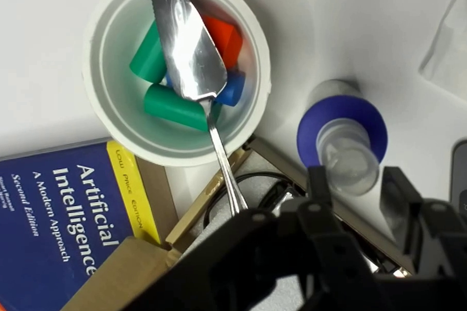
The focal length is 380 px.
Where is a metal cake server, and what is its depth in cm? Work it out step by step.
Pixel: (194, 63)
Edge pixels: (178, 93), (226, 74)
Apparent span = √((226 − 178)² + (93 − 74)²) = 52 px
Actual span ≈ 4.3 cm
Distance from the camera = focal length × actual span / apparent span = 380 × 4.3 / 52 = 31.4 cm
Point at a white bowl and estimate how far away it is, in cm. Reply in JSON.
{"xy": [171, 145], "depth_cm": 31.9}
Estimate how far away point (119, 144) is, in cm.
33.0
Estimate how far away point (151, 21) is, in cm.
32.4
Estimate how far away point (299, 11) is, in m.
0.33
